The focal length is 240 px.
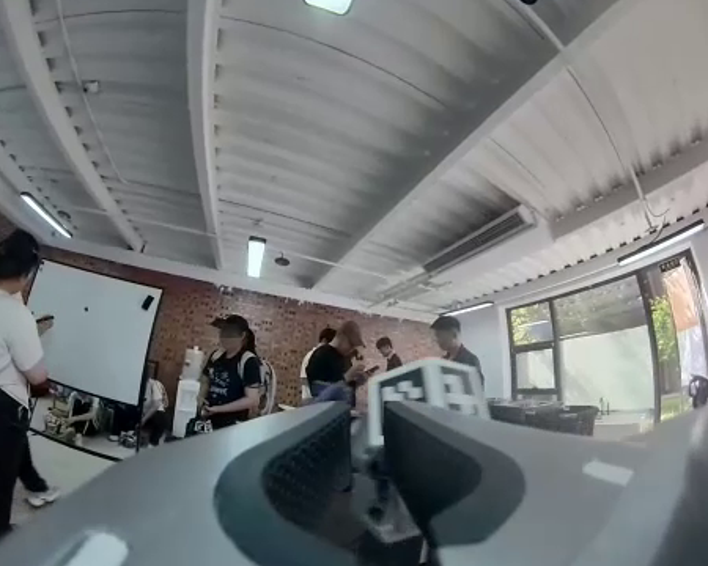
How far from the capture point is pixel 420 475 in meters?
0.08

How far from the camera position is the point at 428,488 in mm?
73

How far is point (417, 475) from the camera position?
0.08 m

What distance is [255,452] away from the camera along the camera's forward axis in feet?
0.20

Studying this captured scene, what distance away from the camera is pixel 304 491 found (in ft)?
0.23
